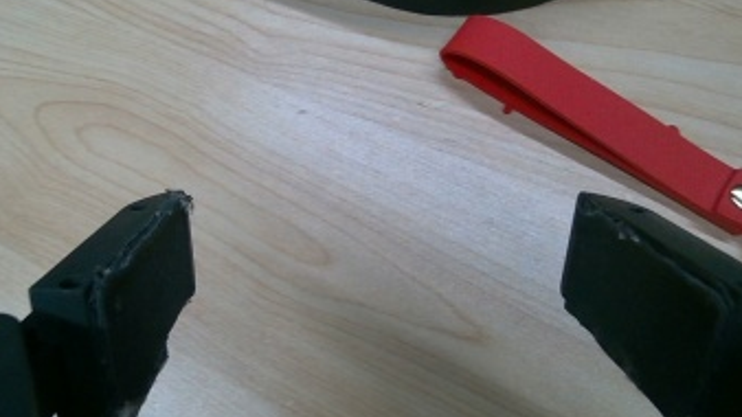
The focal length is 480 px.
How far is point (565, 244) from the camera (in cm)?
13.8
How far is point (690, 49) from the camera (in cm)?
15.6
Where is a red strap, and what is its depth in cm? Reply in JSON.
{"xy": [490, 55], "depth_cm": 14.7}
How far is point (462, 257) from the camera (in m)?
0.139
